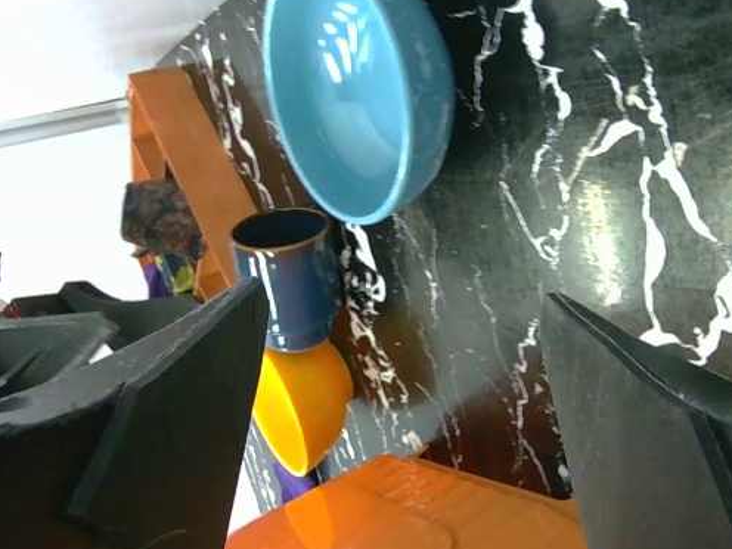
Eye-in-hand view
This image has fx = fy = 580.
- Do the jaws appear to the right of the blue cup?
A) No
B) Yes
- B
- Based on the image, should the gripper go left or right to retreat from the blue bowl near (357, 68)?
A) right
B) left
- A
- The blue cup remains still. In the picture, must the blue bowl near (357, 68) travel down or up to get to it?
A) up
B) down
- B
